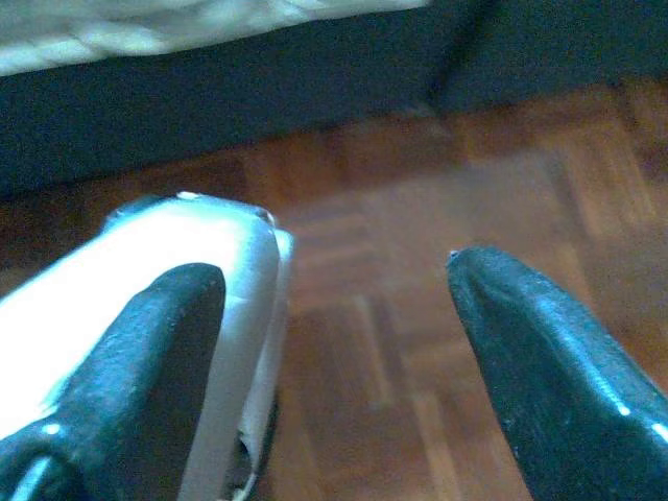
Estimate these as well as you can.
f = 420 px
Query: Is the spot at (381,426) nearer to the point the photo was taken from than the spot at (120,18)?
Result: nope
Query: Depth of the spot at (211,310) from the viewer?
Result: 91mm
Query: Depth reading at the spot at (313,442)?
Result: 478mm
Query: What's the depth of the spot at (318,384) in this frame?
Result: 488mm
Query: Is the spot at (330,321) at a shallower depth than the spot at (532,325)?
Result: nope
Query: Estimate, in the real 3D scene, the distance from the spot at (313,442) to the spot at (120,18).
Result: 443mm
